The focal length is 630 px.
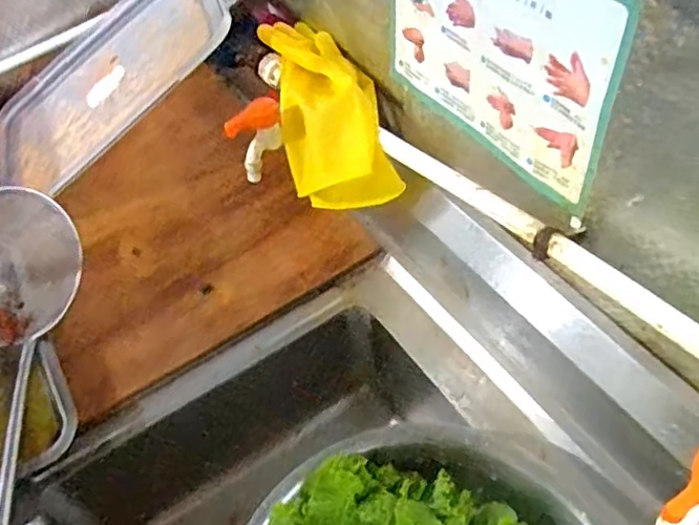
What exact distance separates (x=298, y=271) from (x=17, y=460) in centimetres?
35.5

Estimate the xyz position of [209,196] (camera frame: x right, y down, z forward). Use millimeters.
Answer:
(-188, -88, 846)

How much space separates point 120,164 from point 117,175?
0.024 m

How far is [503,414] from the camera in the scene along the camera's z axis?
68.5cm

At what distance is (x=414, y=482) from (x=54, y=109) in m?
0.694

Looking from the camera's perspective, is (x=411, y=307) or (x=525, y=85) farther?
(x=411, y=307)

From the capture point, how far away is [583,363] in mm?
619

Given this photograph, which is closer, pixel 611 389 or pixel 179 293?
pixel 611 389

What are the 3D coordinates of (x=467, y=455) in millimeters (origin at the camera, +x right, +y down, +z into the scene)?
(115, 188, 617)

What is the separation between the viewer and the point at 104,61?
0.851 metres

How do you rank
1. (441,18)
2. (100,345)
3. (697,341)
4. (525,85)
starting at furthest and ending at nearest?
(100,345) → (441,18) → (525,85) → (697,341)

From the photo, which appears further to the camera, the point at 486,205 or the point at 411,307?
the point at 411,307

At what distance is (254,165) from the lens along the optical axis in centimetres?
69.3

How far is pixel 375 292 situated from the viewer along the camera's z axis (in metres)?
0.771

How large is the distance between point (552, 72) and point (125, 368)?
20.91 inches

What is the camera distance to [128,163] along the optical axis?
88.7 cm

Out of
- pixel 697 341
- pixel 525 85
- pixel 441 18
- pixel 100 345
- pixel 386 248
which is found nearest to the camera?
pixel 697 341

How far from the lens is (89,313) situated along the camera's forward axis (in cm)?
73.4

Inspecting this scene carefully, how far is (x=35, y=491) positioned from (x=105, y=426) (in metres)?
0.088

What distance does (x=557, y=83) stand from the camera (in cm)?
48.2

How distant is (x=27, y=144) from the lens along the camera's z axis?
0.894 m

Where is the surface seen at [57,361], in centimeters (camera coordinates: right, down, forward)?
(-32.1, 10.9, 69.2)

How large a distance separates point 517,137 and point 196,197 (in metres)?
0.457
